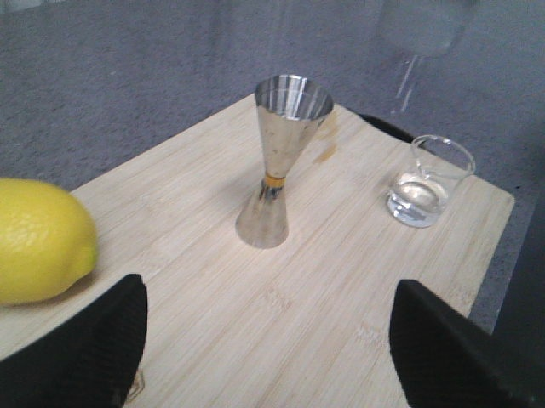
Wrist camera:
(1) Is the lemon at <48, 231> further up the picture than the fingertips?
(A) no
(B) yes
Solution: B
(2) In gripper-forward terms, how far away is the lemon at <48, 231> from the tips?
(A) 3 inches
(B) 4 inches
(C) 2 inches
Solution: B
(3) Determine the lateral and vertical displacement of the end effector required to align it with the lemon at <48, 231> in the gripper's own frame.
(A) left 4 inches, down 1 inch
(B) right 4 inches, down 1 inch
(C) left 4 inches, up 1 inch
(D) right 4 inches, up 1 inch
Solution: A
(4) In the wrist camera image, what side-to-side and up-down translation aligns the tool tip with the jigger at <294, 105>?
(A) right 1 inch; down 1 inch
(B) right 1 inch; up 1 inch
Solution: B
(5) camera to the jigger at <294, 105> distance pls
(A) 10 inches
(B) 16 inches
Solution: A
